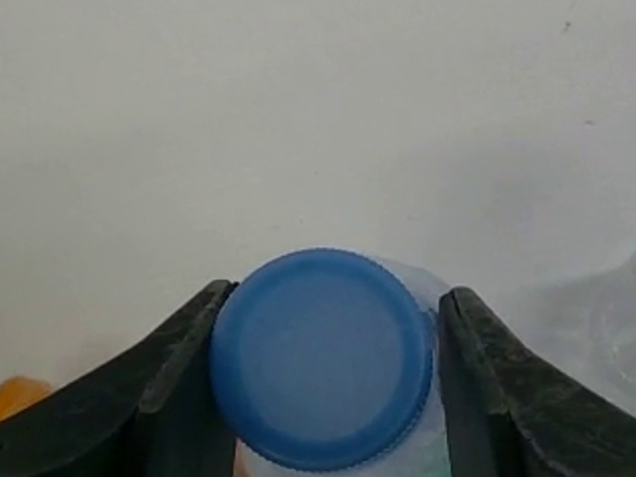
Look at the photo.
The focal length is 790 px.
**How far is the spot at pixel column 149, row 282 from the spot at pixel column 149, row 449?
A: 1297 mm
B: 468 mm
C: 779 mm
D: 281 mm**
D

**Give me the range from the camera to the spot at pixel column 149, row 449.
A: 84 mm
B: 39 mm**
A

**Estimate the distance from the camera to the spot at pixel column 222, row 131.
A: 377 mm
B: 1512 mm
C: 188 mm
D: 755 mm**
A

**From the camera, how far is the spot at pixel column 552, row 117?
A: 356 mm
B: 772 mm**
A

